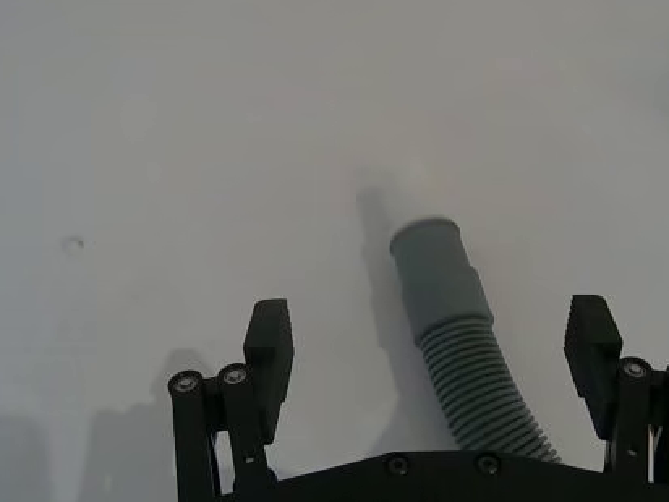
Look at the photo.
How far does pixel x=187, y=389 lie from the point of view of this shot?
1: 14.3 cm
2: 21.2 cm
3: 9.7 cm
1
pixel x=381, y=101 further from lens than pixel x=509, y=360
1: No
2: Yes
2
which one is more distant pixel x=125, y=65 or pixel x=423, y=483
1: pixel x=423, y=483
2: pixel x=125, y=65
2
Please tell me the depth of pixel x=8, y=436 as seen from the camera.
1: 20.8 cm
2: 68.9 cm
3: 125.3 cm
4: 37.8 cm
1
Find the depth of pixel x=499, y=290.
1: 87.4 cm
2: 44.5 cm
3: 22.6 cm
3
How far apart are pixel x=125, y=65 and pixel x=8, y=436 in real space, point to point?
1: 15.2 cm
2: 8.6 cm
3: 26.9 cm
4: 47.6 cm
1
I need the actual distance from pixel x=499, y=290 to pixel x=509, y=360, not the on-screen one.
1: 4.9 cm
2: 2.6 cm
2
